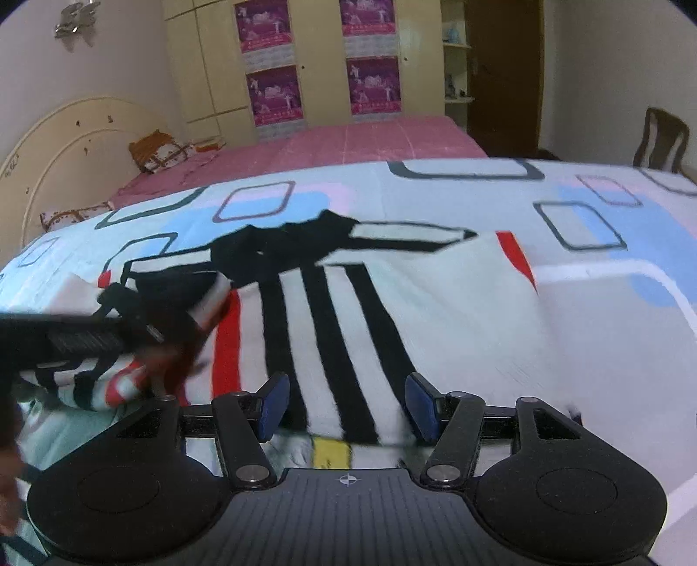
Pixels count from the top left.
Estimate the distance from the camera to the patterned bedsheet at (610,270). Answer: 0.8 feet
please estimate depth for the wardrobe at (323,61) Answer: 6.2 feet
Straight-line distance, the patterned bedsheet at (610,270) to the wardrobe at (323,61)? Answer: 7.9 feet
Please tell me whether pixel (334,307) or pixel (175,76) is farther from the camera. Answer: Pixel (175,76)
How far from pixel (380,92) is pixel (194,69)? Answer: 4.8 feet
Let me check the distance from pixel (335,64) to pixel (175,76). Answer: 4.1 feet
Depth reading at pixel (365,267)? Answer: 0.9 feet
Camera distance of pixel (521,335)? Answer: 0.7 feet
